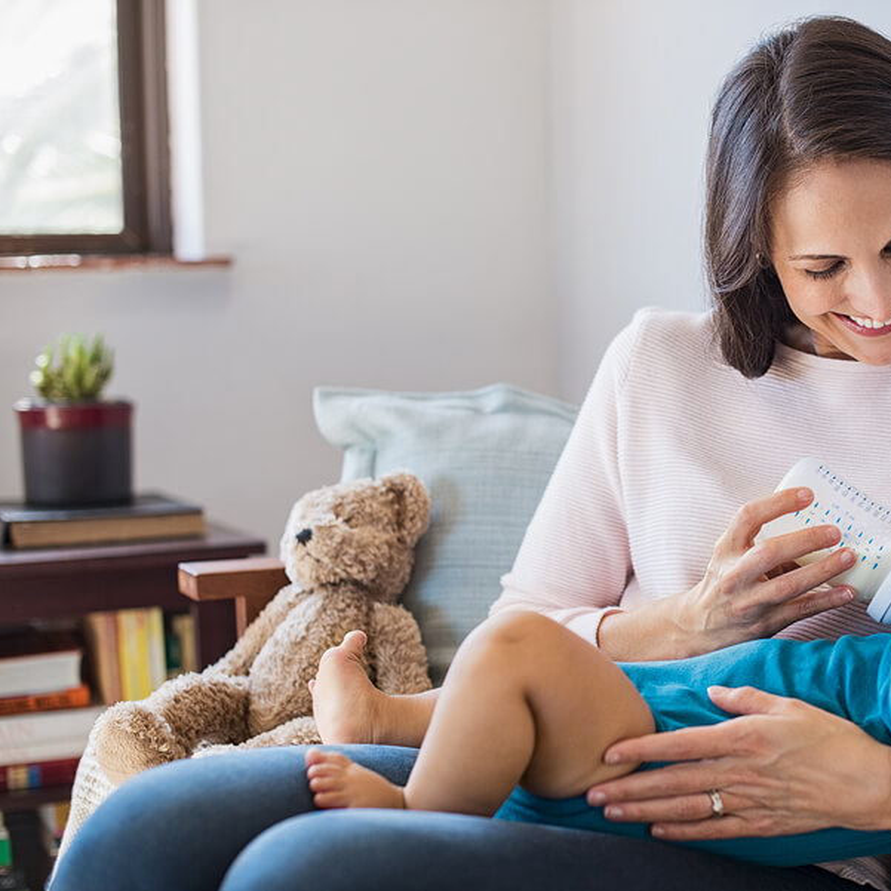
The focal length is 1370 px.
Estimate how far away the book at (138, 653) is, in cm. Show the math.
Edge pixels: (137, 609), (143, 698)
Real size ≈ 14.5 cm
Size in the image = √((143 − 137)² + (698 − 609)²) = 89 px
Depth = focal length × real size / size in the image = 1370 × 14.5 / 89 = 223.2 cm
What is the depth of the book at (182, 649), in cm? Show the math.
Edge pixels: (179, 613), (183, 674)
Real size ≈ 10.2 cm
Size in the image = √((183 − 179)² + (674 − 613)²) = 61 px
Depth = focal length × real size / size in the image = 1370 × 10.2 / 61 = 229.1 cm
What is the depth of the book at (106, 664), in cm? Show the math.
Edge pixels: (99, 612), (110, 705)
Real size ≈ 15.2 cm
Size in the image = √((110 − 99)² + (705 − 612)²) = 94 px
Depth = focal length × real size / size in the image = 1370 × 15.2 / 94 = 221.5 cm
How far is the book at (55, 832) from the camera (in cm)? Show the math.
Edge pixels: (49, 803), (56, 856)
Real size ≈ 8.6 cm
Size in the image = √((56 − 49)² + (856 − 803)²) = 53 px
Depth = focal length × real size / size in the image = 1370 × 8.6 / 53 = 222.3 cm
